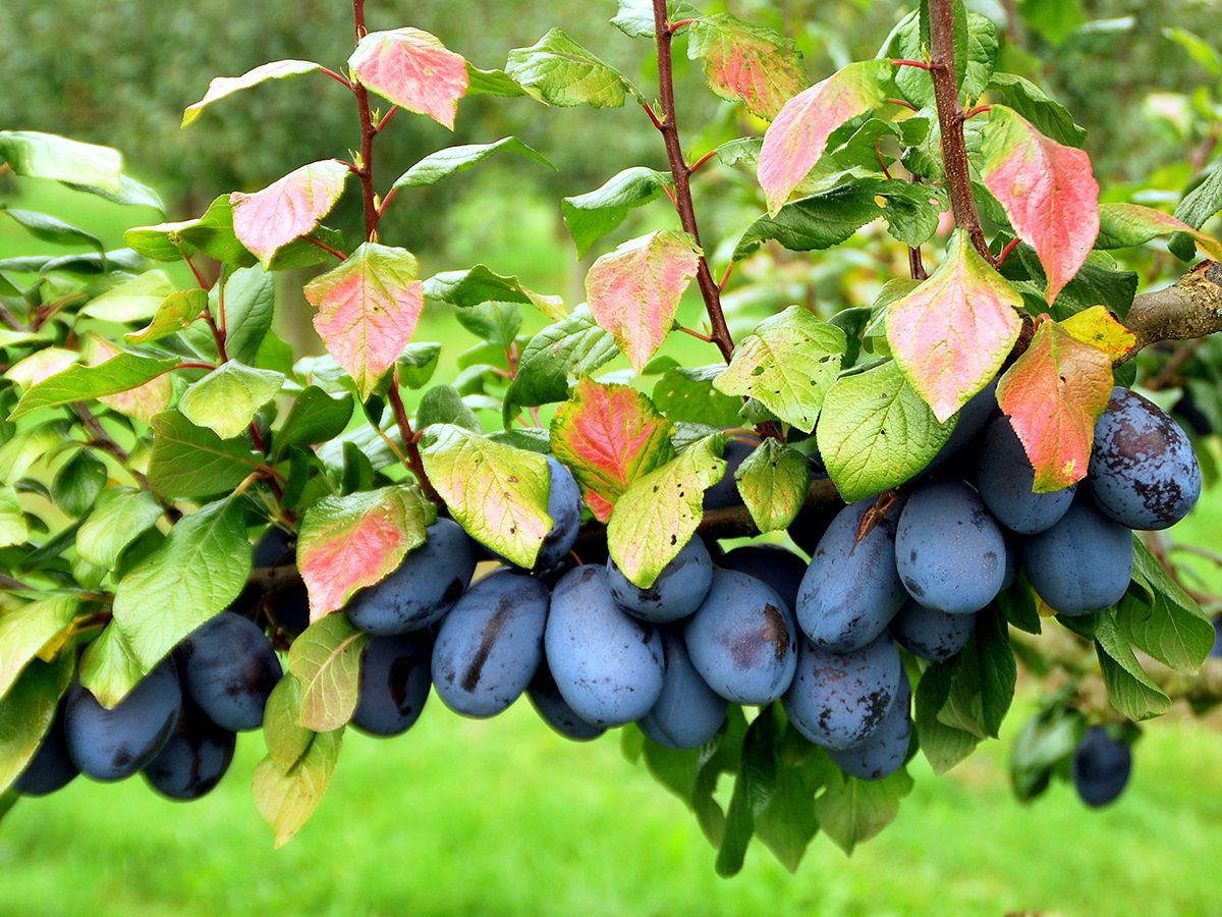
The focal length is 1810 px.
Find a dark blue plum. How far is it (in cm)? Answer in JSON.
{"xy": [601, 652], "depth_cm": 54.8}
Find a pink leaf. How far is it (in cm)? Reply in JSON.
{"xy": [1044, 194], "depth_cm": 46.9}
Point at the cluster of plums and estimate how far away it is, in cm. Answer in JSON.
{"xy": [684, 618], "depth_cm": 57.1}
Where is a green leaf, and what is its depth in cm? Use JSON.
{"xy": [93, 381], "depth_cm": 52.9}
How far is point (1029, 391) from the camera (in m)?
0.479
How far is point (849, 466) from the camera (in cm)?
49.4
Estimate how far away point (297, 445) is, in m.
0.582
